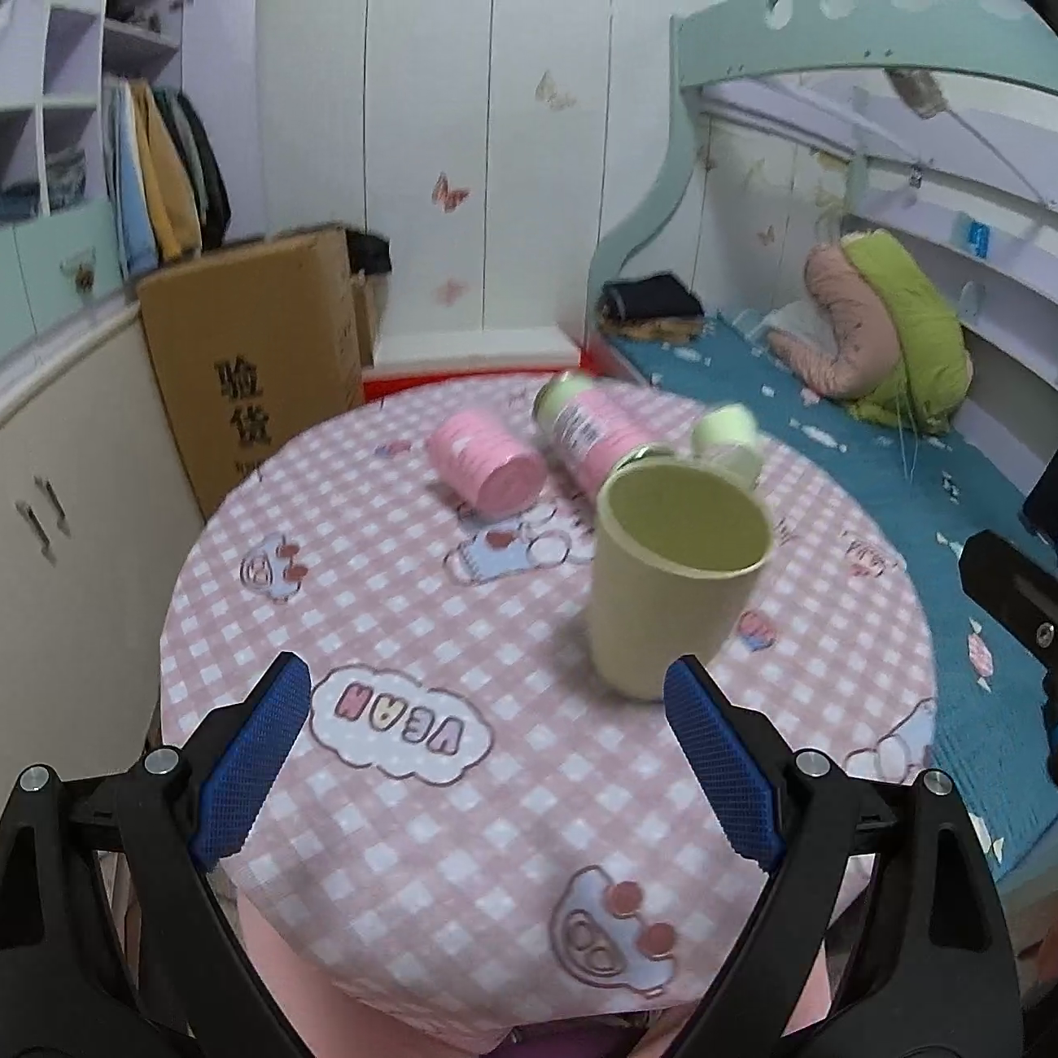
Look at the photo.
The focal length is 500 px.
Horizontal direction for moving the pink can at 487,465 to the small green cup? (left/right)
Answer: right
Is the pink can at 487,465 narrow enough for the robot's fingers, which open to 90 millimeters? Write 1 for yes and 0 for no.
Answer: 1
